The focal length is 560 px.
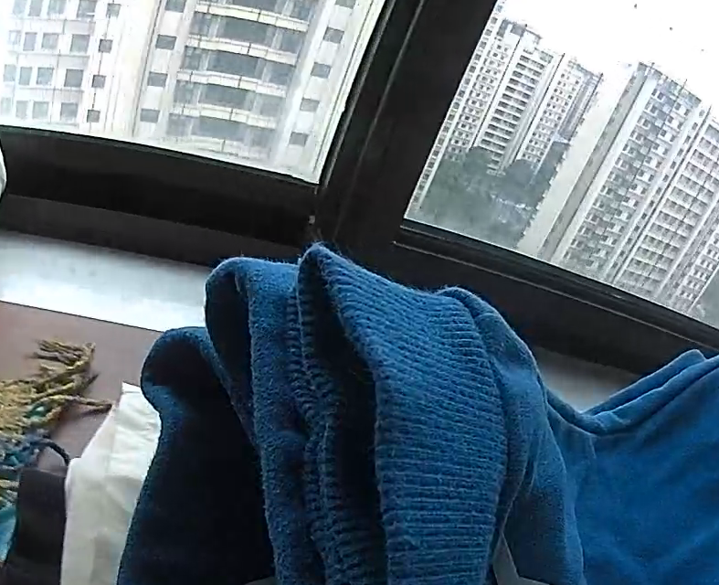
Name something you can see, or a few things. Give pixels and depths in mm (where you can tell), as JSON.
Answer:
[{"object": "blue pants", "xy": [385, 503], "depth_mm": 68}, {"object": "white folded cloth", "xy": [100, 503]}]

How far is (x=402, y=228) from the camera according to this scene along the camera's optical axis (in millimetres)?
587

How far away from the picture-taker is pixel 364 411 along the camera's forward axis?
8.0cm

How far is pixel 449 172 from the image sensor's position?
602mm

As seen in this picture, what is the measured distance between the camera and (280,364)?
8.7 centimetres

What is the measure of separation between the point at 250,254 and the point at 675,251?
53.6cm

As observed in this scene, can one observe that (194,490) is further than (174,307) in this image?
No

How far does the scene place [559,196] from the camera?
62.0 cm

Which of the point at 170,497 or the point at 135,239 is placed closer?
the point at 170,497

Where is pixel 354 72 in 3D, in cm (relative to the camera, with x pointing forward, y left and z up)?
(52.8, 0.7, 22.0)

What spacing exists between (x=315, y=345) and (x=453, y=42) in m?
0.468

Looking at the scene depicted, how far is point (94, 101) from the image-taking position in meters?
0.531

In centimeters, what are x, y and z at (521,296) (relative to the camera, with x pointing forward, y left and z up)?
(62.3, -18.4, -0.2)

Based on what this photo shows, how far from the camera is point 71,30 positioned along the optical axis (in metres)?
0.482

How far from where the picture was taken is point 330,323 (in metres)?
0.084

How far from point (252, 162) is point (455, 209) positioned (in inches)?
9.05

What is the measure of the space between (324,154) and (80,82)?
0.279 m

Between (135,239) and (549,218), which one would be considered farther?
(549,218)
